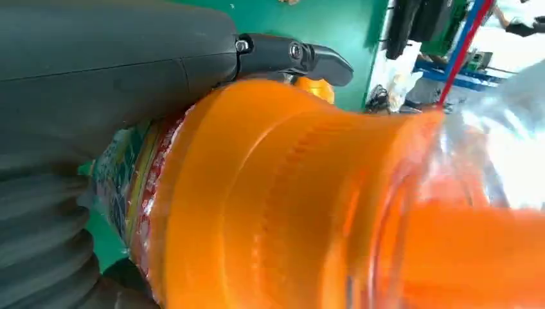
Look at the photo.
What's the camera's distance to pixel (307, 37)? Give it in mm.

About 456 mm.

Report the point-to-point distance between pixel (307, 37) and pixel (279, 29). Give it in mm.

Roughly 82 mm.

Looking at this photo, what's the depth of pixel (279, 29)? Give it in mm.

It's roughly 392 mm from the lens.

